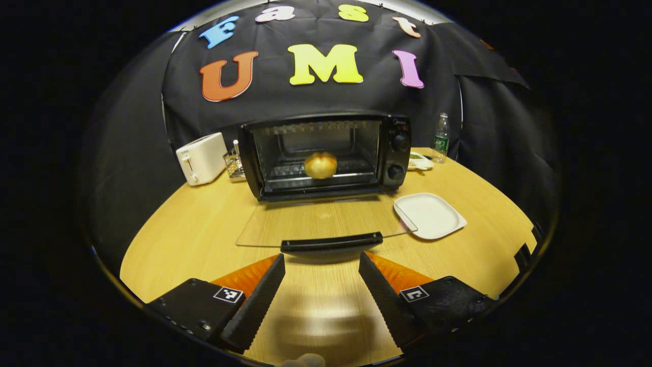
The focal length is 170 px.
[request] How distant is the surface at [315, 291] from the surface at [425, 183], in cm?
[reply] The distance is about 37.7 cm.
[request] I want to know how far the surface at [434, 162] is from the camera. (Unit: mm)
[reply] It's 496 mm away.
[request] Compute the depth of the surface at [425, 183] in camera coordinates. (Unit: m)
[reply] Roughly 0.368 m.
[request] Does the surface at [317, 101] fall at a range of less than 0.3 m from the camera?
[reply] nope
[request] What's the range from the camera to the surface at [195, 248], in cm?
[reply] Looks like 21.4 cm.
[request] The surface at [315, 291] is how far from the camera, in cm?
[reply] I'd estimate 16.6 cm.
